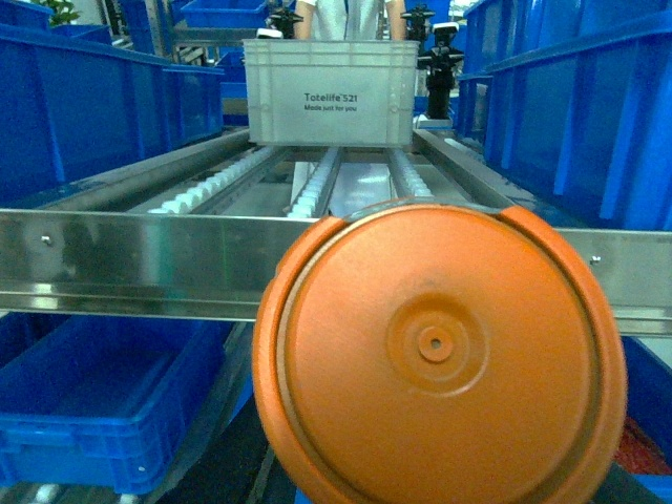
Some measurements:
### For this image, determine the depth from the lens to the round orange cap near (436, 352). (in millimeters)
approximately 69 millimeters

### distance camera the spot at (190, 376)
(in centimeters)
approximately 84.4 centimeters

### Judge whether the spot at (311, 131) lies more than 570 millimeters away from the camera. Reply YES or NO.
YES

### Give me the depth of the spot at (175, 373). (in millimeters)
approximately 764 millimeters

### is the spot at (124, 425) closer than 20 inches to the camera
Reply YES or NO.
NO

